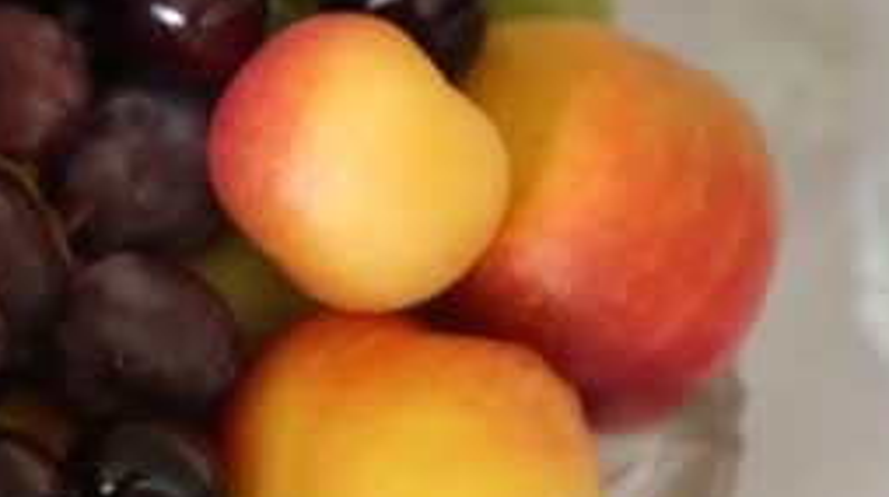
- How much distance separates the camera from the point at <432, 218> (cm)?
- 60.7 centimeters
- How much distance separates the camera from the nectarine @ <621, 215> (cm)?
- 63.4 centimeters
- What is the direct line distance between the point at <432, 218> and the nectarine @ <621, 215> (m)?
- 0.042 meters
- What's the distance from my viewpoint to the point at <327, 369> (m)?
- 0.610 meters
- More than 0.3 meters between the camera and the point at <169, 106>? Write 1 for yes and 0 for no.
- 1
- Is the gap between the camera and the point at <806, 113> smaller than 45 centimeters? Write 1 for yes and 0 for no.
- 0
